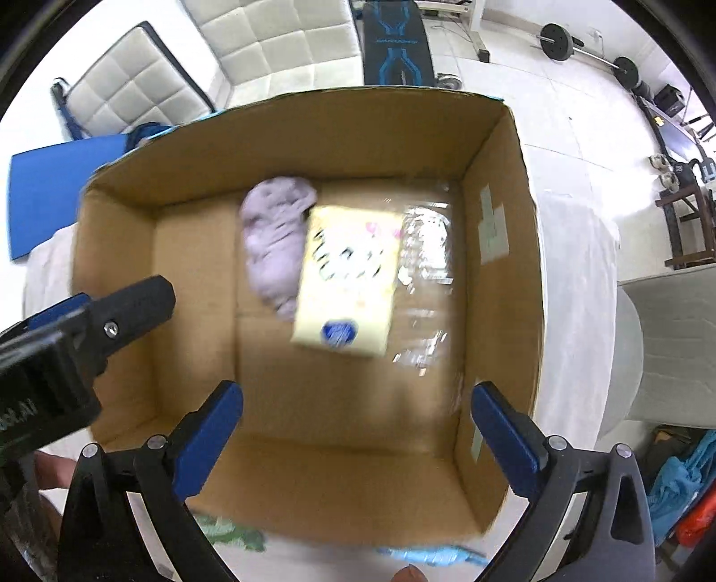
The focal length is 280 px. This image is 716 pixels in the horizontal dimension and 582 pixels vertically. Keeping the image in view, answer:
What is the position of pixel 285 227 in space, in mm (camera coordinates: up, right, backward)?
(45, -42, -158)

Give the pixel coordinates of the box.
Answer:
(501, 278)

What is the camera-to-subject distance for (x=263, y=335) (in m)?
0.19

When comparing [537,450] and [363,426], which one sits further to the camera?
[363,426]

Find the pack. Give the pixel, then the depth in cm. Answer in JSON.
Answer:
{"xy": [349, 282], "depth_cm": 14.0}

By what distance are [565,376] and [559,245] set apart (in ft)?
0.35

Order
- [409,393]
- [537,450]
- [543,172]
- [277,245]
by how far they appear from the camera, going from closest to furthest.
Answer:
[537,450] < [277,245] < [409,393] < [543,172]

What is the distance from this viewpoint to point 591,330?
16.9 centimetres

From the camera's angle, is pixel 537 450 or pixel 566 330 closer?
pixel 537 450

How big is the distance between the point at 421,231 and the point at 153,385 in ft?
0.93

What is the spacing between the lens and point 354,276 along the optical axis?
0.458 ft

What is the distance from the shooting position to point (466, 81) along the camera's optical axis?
2.959ft

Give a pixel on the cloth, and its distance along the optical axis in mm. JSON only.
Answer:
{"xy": [273, 246], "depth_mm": 158}

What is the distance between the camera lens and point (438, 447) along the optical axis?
18.3 centimetres

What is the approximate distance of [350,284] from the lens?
14.0 centimetres

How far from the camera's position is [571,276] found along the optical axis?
0.566 ft

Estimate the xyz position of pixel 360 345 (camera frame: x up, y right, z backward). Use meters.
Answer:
(-0.022, 0.003, -0.141)

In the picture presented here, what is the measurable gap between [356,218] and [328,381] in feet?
0.37

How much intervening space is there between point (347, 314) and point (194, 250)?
0.15 metres

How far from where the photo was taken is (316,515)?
130mm
